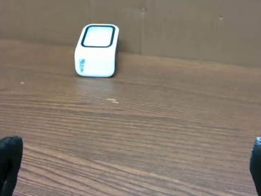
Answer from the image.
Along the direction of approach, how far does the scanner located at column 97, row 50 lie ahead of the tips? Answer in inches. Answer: Approximately 16.3 inches
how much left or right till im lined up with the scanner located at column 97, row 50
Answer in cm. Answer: Left by 8.4 centimeters
